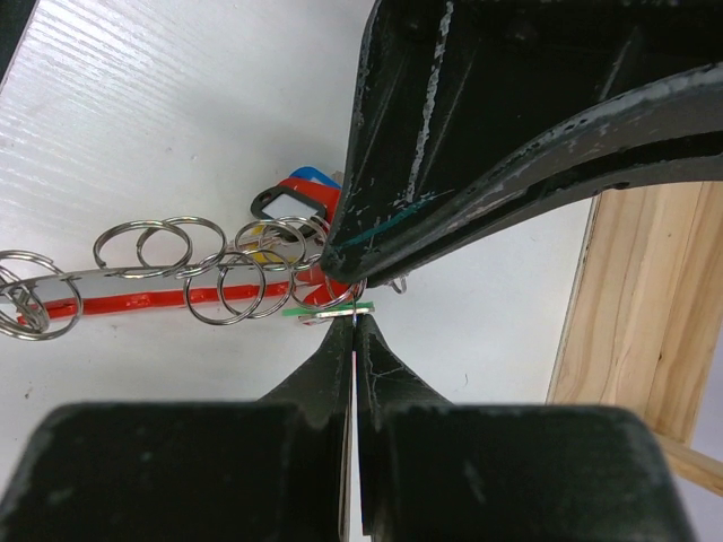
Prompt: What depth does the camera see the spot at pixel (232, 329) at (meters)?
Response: The camera is 0.219 m from the spot at pixel (232, 329).

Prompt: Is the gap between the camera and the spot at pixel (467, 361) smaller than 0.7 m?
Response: Yes.

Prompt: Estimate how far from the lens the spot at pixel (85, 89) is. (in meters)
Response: Around 0.169 m.

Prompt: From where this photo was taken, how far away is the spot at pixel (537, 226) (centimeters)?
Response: 34.9 cm.

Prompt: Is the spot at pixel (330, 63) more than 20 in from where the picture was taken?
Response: No.

